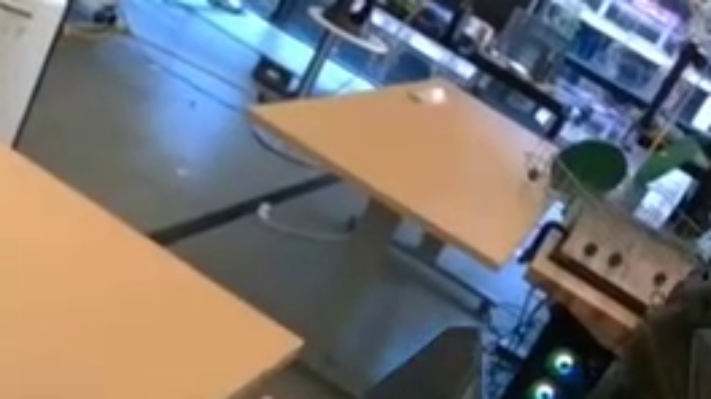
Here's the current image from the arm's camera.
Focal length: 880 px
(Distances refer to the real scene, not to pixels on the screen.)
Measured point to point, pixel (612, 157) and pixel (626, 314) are 0.76 metres apart.
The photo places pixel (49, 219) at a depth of 1.18 metres.
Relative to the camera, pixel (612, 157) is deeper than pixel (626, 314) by 0.61 metres.
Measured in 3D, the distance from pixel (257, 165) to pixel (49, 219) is 2.67 metres.
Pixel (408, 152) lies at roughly 2.59 metres from the camera.
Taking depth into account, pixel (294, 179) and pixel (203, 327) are 2.79 metres apart.
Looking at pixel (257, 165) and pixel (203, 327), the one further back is pixel (257, 165).
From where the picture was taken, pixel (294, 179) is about 3.88 metres away.
